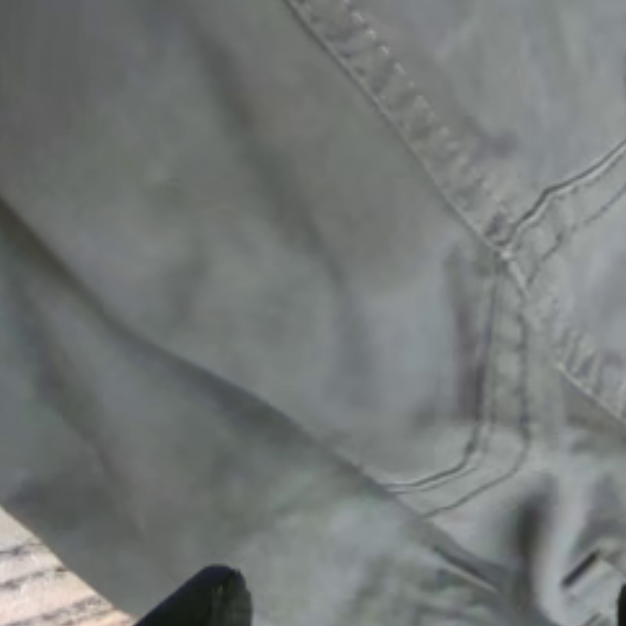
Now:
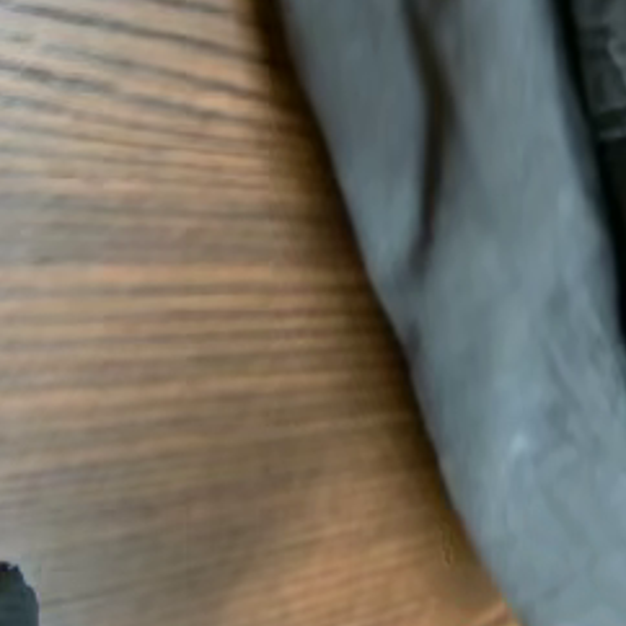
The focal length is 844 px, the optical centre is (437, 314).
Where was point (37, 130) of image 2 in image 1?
out of view
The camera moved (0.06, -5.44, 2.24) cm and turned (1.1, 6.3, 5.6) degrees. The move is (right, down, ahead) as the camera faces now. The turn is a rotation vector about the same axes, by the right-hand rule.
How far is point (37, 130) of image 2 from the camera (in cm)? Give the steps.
Match in image 1: out of view, so can't triangulate
Estimated depth ≈ 12.0 cm
